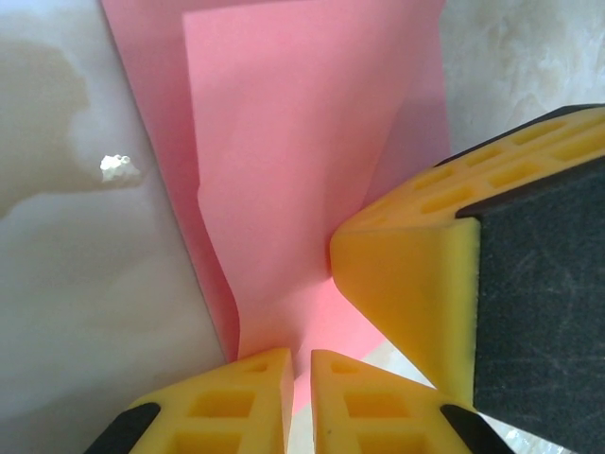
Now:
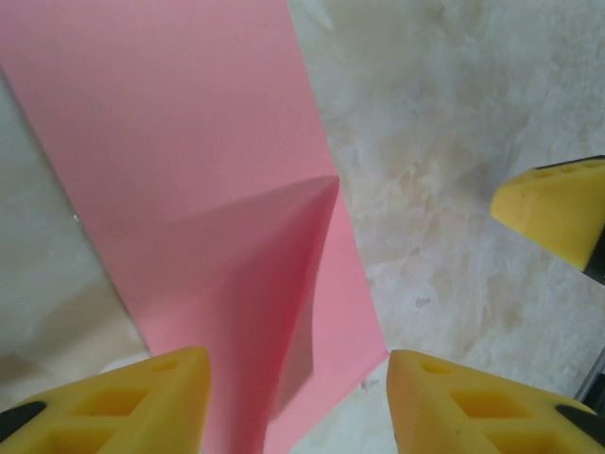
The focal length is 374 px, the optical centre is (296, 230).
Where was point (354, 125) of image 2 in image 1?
out of view
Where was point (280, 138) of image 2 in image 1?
out of view
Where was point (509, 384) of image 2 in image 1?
on the gripper
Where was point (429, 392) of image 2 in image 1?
on the gripper
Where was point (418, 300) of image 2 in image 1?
hidden
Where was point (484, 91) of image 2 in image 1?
out of view
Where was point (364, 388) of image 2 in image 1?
hidden
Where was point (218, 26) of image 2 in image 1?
out of view
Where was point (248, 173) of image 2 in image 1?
out of view
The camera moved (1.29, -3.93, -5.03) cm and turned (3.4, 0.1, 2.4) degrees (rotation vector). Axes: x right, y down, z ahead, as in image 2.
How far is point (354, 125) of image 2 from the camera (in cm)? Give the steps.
In image 1: out of view, so can't triangulate
Depth by eye ≈ 16.3 cm
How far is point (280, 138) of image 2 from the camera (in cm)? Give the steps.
In image 1: out of view, so can't triangulate
Depth by eye ≈ 14.0 cm
